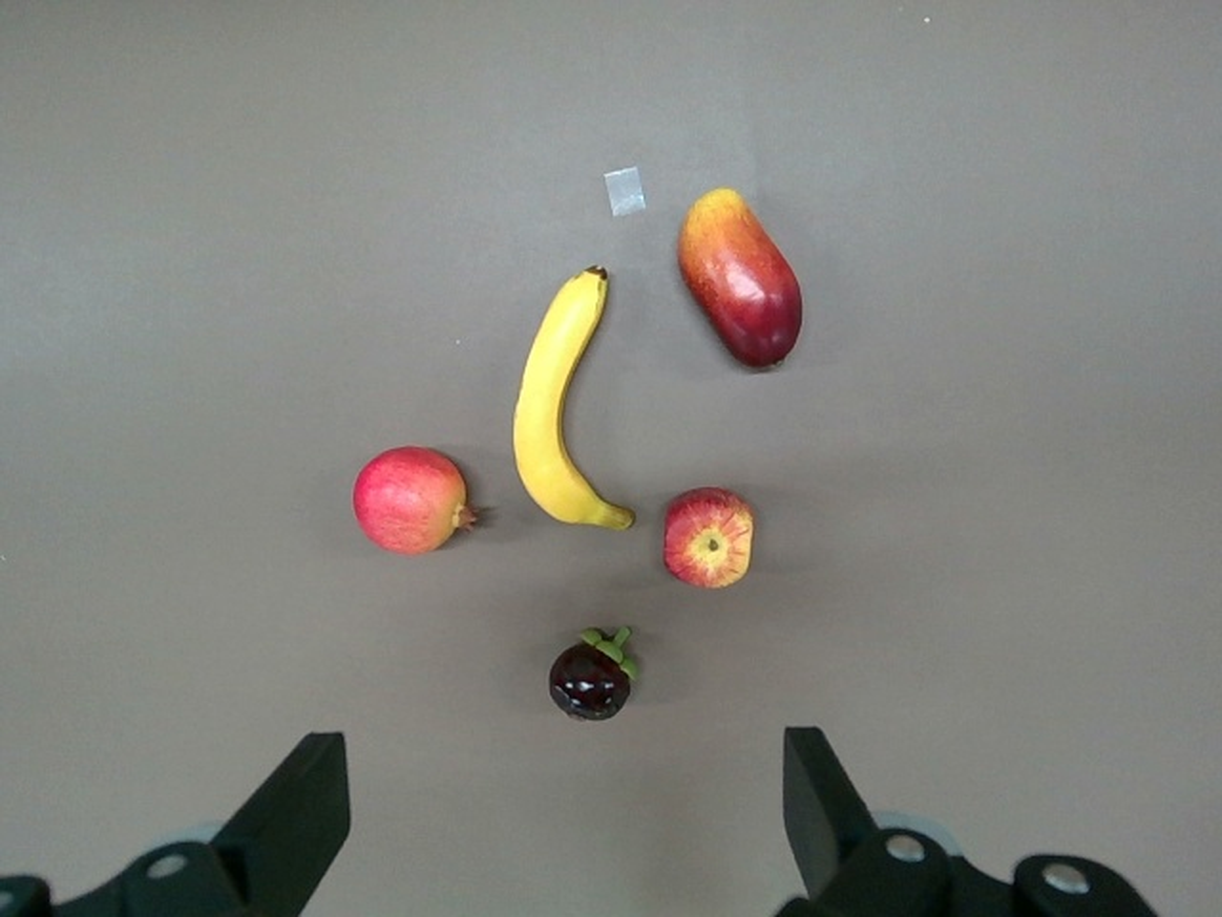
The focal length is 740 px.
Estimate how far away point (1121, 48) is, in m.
0.483
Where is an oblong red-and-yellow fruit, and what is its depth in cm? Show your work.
Position in the image: (741, 277)
Opposite edges: (692, 207), (788, 351)
Apparent size = √((788 − 692)² + (351 − 207)²) = 173 px
True size ≈ 11.4 cm
Distance = focal length × true size / apparent size = 740 × 11.4 / 173 = 48.8 cm
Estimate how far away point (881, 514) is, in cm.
55.3
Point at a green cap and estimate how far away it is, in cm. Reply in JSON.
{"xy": [608, 646], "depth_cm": 55.5}
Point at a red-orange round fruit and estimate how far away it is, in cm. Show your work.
Position in the image: (407, 501)
Opposite edges: (359, 525), (463, 473)
Apparent size = √((463 − 359)² + (525 − 473)²) = 116 px
True size ≈ 8.1 cm
Distance = focal length × true size / apparent size = 740 × 8.1 / 116 = 51.7 cm
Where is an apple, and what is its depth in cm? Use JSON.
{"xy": [711, 539], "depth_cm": 50.0}
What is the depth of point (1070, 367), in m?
0.524
